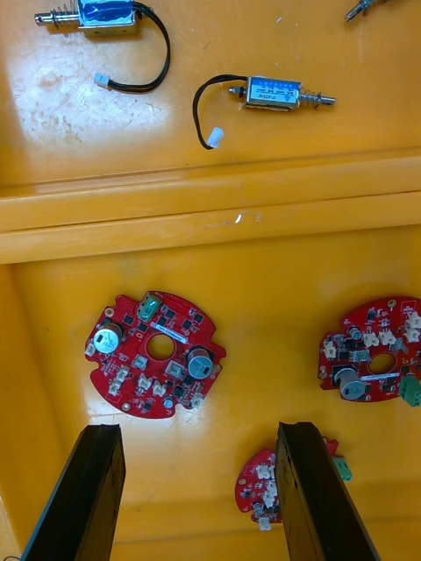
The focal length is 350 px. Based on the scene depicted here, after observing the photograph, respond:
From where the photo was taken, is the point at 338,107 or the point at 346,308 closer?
the point at 338,107

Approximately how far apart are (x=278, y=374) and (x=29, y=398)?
0.579 ft

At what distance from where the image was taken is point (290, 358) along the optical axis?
0.817 feet

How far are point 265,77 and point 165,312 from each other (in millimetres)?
157

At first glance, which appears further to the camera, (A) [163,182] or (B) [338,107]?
(B) [338,107]

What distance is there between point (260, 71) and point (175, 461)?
28.4 cm

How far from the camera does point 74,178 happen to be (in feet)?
0.701

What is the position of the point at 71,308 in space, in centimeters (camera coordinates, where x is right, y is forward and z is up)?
(-9.0, 23.7, -2.5)

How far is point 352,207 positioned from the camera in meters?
0.157

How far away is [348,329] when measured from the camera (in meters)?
0.229

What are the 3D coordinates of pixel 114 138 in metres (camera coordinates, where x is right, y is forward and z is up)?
(-0.053, 0.207, 0.081)

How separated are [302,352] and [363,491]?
0.487 feet

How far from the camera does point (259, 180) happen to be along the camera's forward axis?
154mm

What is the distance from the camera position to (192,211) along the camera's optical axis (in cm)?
15.8

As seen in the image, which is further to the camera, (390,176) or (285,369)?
(285,369)

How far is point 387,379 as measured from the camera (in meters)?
0.250

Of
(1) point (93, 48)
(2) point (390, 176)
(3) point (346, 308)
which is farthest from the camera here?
(3) point (346, 308)

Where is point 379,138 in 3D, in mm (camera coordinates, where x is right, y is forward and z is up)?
(108, 208, 81)

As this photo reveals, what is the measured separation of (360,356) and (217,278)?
4.53 inches

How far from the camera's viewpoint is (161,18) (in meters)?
0.190

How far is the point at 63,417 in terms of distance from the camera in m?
0.263

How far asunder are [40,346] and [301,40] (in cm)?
25.7

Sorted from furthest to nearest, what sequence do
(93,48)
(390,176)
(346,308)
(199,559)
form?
(199,559), (346,308), (93,48), (390,176)
